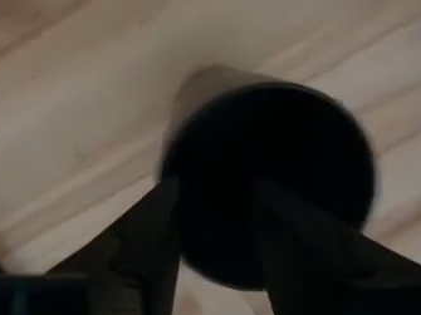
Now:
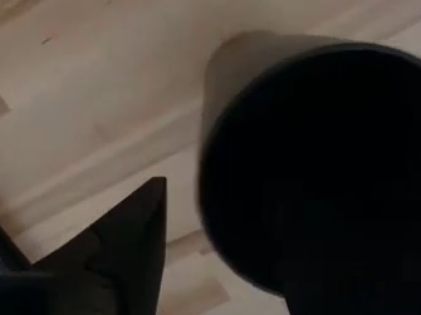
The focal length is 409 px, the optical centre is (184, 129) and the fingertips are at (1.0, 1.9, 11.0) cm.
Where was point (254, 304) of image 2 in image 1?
out of view
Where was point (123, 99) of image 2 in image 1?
[100, 128]
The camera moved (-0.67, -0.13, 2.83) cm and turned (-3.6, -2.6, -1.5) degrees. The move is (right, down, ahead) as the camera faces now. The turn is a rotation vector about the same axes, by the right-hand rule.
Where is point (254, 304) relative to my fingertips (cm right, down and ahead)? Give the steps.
Match in image 1: out of view, so can't triangulate
Estimated depth ≈ 28.6 cm
Right of the camera = (x - centre x) · depth / focal length = (254 - 184) · 28.6 / 409 = 4.9 cm
Down from the camera = (y - centre y) · depth / focal length = (304 - 129) · 28.6 / 409 = 12.2 cm
From the fingertips = (right, down, depth) - fingertips = (4.9, 12.2, 28.6) - (1.0, 1.9, 11.0) = (3.9, 10.3, 17.6) cm
Would closing now pinch that exact spot? no
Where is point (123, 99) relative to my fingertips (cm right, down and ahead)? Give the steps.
Match in image 1: (100, 128)
Lens distortion: small
Corrected for the turn = (100, 128) rotated by (3.6, 2.6, 1.5) degrees = (119, 100)
Shift in x = 119 - 123 = -4 px, too small to triangulate
Estimated depth ≈ 23.1 cm
Right of the camera = (x - centre x) · depth / focal length = (123 - 184) · 23.1 / 409 = -3.4 cm
Down from the camera = (y - centre y) · depth / focal length = (99 - 129) · 23.1 / 409 = -1.7 cm
From the fingertips = (right, down, depth) - fingertips = (-3.4, -1.7, 23.1) - (1.0, 1.9, 11.0) = (-4.4, -3.6, 12.1) cm
Would closing now pinch that exact spot? no
